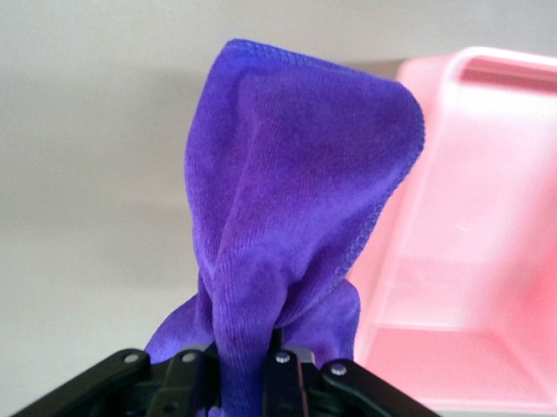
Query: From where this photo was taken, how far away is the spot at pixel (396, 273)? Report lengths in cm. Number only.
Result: 38.5
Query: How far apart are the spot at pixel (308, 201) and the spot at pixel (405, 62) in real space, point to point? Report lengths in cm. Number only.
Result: 20.8
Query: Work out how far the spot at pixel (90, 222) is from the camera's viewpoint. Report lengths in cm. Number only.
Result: 34.3
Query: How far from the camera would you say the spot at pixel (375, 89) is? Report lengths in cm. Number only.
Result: 15.2
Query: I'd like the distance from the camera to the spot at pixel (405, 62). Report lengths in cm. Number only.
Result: 28.0
